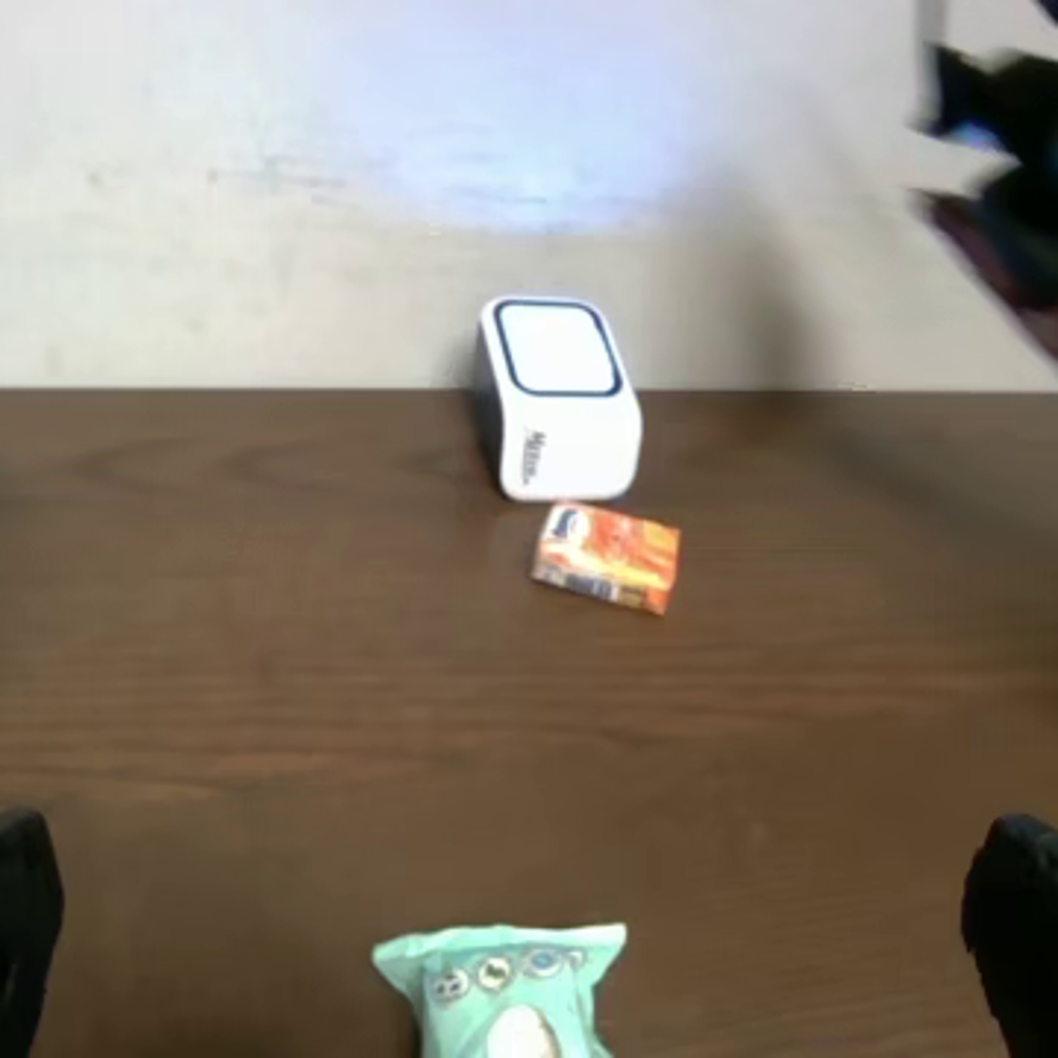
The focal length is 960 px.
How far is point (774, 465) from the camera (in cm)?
68.3
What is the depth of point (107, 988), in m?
0.31
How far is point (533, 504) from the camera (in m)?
0.60
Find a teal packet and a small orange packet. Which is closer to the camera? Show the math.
Teal packet: at (495, 983), depth ≈ 30.6 cm
Small orange packet: at (606, 553), depth ≈ 53.3 cm
Depths: 30.6 < 53.3
Closer to the camera: teal packet
